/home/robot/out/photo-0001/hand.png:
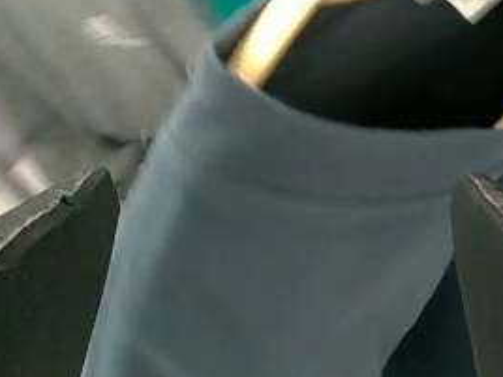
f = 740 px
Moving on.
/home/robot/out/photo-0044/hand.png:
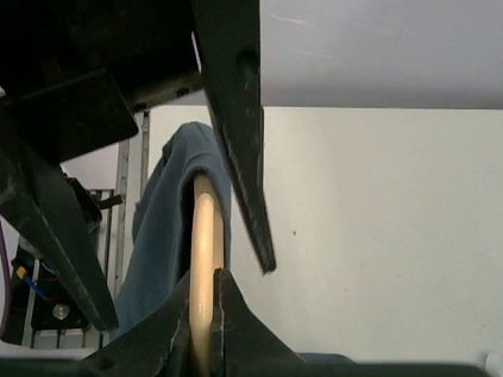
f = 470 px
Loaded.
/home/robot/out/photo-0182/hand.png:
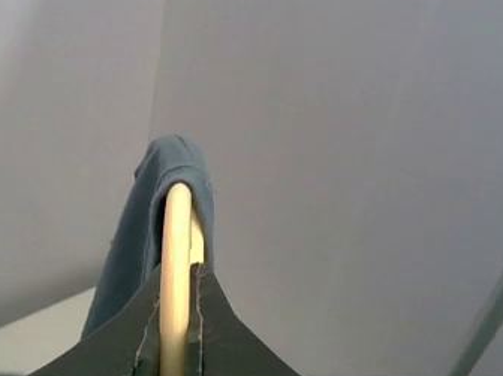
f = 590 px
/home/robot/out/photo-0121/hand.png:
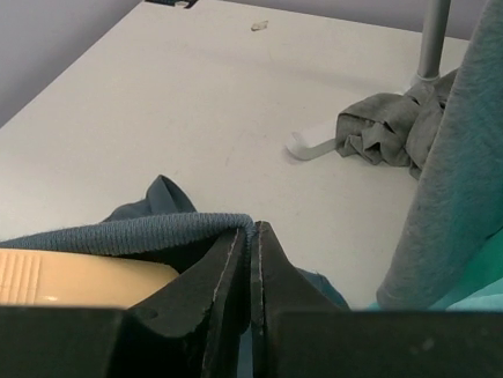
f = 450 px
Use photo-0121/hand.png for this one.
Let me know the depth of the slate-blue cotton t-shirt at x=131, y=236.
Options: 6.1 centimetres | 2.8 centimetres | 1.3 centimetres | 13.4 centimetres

13.4 centimetres

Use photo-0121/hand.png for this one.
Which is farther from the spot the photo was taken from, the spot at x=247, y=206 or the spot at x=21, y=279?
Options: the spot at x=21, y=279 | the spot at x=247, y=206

the spot at x=247, y=206

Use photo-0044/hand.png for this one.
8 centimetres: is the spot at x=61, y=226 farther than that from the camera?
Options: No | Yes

Yes

